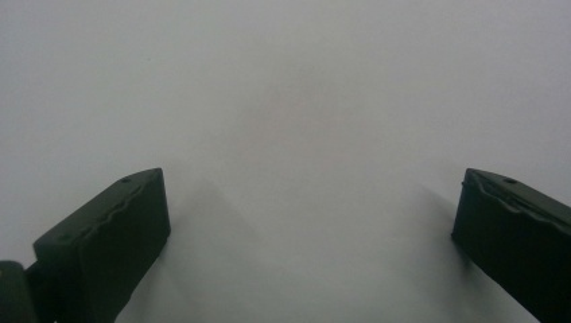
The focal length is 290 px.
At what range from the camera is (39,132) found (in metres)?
0.111

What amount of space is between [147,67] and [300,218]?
0.299 ft

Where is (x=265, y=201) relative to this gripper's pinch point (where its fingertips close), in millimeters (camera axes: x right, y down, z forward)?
(-15, 7, -12)

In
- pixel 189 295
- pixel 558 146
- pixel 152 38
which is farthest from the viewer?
pixel 152 38

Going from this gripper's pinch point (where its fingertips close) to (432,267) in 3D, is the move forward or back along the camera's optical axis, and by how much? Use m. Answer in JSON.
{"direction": "back", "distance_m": 0.021}

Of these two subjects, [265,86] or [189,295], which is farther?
[265,86]

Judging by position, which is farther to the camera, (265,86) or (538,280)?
(265,86)

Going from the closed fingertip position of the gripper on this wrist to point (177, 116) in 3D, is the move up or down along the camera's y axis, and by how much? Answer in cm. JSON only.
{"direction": "up", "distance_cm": 2.4}

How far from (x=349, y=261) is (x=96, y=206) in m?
0.071

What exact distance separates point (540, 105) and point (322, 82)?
0.089 metres

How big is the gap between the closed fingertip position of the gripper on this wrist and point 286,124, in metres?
0.022

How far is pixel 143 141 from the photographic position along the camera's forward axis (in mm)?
110

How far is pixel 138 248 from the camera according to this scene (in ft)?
0.231

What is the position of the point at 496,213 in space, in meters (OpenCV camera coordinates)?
(0.051, 0.013, 0.070)

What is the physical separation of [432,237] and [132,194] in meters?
0.090

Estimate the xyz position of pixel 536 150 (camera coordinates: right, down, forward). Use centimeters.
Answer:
(9.5, -0.4, 10.9)

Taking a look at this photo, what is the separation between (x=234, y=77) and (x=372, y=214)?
7.7cm

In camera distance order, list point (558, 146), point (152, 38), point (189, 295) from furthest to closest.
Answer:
1. point (152, 38)
2. point (558, 146)
3. point (189, 295)

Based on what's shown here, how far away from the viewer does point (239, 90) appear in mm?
120

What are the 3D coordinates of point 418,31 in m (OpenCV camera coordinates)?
(0.063, -0.061, 0.137)

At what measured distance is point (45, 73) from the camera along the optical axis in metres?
0.122

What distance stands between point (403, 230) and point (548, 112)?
3.23 inches

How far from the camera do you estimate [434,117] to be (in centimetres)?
11.6

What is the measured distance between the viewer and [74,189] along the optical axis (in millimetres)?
101

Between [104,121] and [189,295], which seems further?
[104,121]

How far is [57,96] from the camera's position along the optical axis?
0.117 meters

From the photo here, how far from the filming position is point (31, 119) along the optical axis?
0.370 feet
